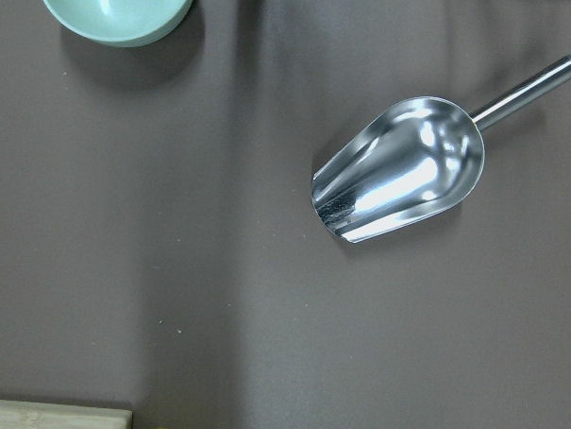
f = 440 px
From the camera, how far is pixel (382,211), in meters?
Looks like 0.380 meters.

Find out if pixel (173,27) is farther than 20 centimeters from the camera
yes

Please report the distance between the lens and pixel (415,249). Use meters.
It's 0.397 meters away.

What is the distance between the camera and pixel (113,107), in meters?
Depth: 0.402 meters.

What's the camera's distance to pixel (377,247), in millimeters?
397 millimeters from the camera.

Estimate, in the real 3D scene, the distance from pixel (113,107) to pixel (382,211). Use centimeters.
26.3 centimeters or so.

